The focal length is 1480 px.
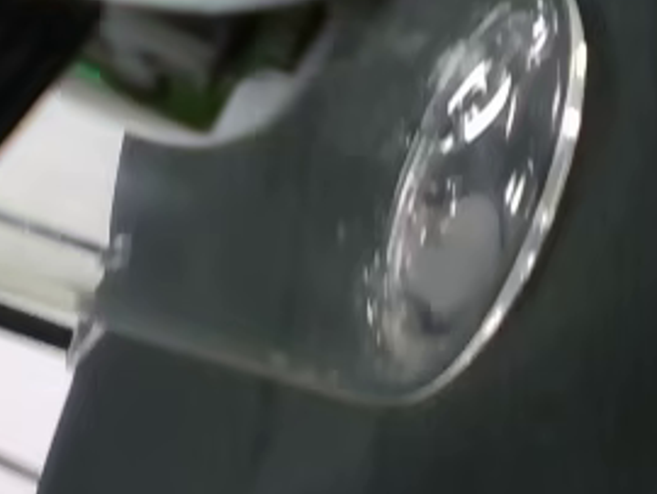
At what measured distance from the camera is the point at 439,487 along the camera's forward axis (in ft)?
0.593

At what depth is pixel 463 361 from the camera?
0.608ft

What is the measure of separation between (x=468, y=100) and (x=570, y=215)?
0.134 ft

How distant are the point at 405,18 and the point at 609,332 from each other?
0.071 meters

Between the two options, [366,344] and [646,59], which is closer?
[646,59]

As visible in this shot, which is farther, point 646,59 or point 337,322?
point 337,322

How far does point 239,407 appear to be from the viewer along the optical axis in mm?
280

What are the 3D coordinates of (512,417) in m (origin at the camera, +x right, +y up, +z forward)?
(0.021, -0.019, 0.169)

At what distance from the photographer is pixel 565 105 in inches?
7.10

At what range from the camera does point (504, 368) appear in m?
0.175

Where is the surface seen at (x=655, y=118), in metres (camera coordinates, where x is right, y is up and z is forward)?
(0.035, 0.014, 0.160)

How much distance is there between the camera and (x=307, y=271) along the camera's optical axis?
0.208 m

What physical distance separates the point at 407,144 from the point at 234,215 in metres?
0.032

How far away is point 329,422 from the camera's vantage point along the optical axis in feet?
0.748

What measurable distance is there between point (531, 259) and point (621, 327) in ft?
0.086

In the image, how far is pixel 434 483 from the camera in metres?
0.183

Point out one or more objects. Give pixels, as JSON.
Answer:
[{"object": "held beaker", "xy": [283, 237]}]
